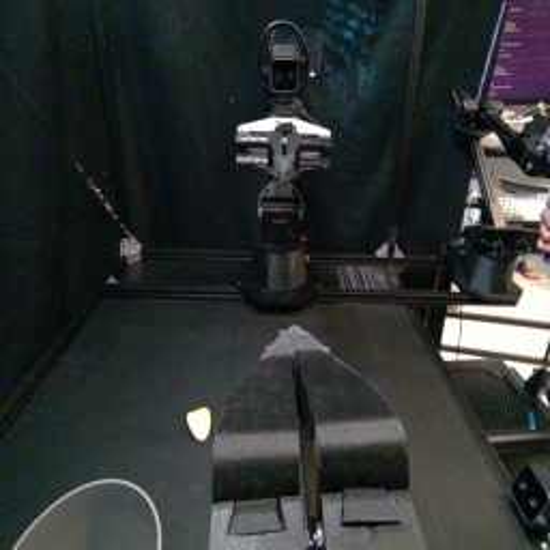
Guess how far point column 95, row 37 is from the lens. Use metres. Digits only.

0.774

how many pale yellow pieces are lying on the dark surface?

just one

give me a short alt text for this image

a robot workspace with dark curtains, seen from just above a black gripper.

Which is nearer to us in this shot, the chip @ column 198, row 422 or point column 114, row 22?

chip @ column 198, row 422

Is it point column 114, row 243 or point column 196, row 327 that's farther from the camera?

point column 114, row 243

please estimate depth for point column 104, row 426
Use metres. Digits only.

0.495

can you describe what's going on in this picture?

a black gripper reaches over a dark work surface, with a small pale yellow piece and the rim of a clear or greyish container nearby. another robot arm is mounted on a frame at the back, in front of dark curtains. on the right there's a cluttered area with a screen and part of someone's hand.

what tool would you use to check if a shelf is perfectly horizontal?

a spirit level

